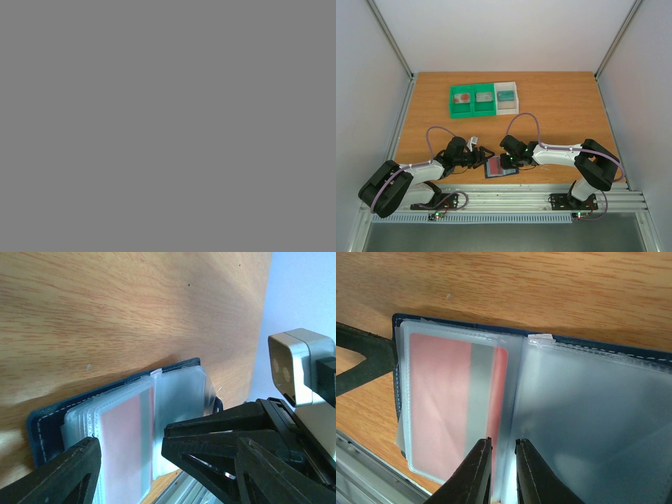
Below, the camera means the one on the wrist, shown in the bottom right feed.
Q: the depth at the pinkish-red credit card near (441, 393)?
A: about 10.3cm
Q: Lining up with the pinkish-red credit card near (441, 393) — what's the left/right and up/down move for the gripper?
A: left: 3.1cm, up: 1.9cm
